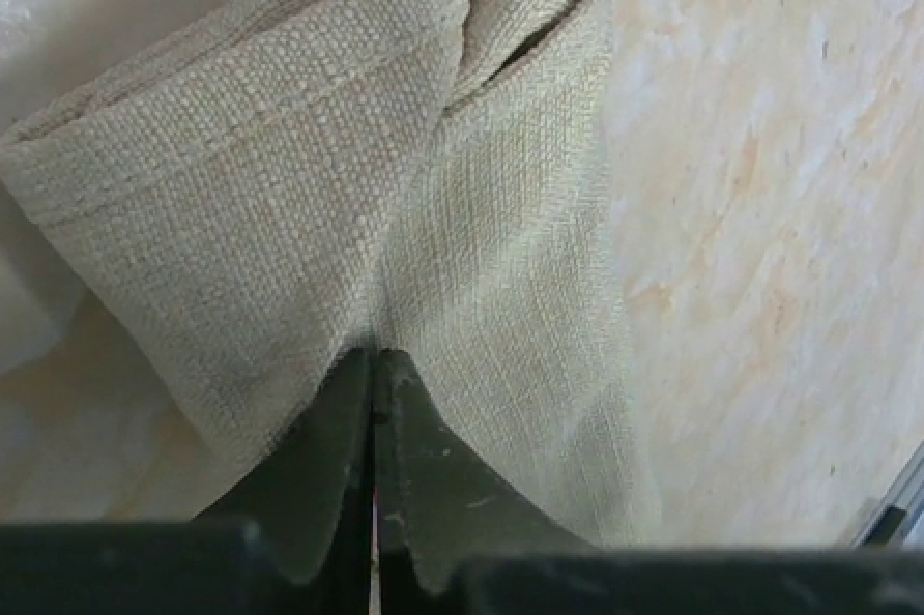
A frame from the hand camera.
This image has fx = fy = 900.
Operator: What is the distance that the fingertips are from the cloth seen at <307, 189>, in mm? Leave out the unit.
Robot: 43
